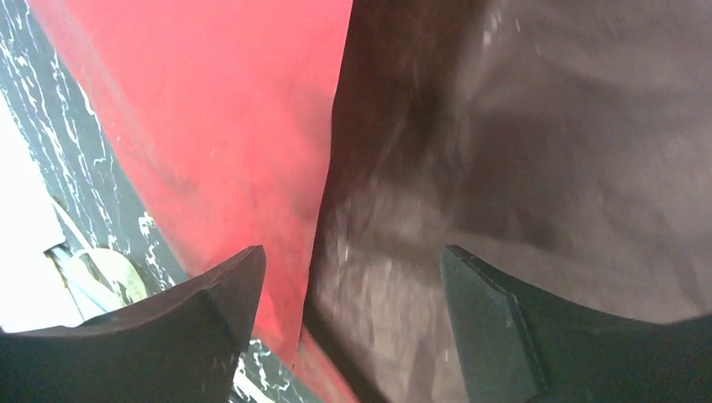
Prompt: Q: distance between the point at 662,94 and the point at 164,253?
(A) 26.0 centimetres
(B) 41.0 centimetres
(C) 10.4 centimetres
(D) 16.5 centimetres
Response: B

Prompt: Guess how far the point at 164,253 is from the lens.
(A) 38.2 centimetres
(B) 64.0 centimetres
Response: A

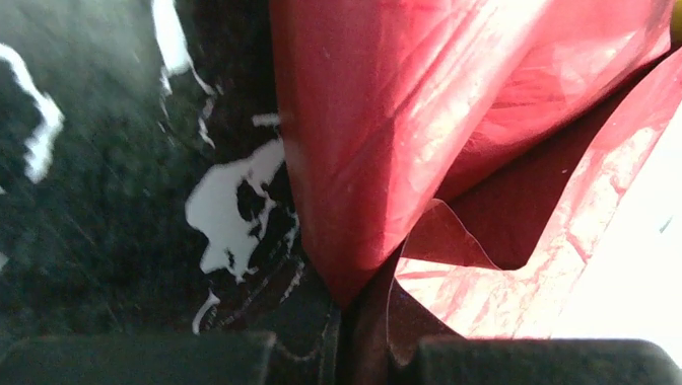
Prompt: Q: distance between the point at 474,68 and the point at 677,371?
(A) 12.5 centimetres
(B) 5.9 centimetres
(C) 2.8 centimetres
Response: B

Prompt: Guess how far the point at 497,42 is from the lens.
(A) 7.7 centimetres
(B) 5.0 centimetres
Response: A

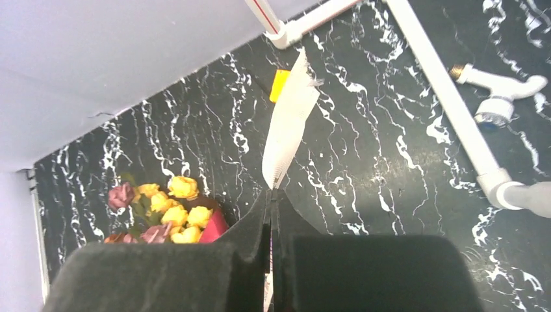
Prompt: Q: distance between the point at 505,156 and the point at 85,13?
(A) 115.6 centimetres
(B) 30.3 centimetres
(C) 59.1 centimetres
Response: C

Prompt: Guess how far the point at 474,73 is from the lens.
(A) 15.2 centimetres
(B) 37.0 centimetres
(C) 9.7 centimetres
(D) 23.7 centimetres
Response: B

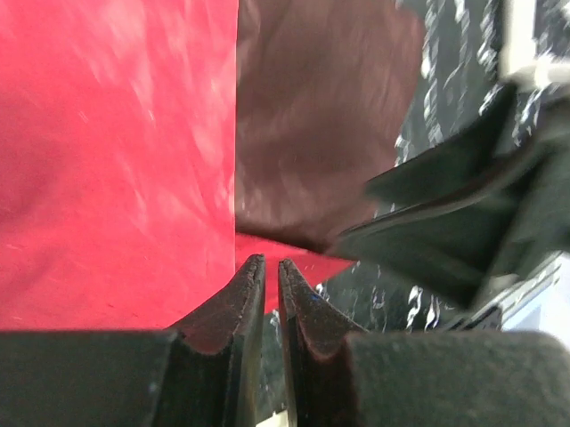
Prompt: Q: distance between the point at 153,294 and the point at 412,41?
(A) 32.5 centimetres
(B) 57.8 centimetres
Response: A

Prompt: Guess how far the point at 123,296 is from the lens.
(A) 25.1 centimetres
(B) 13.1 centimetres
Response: A

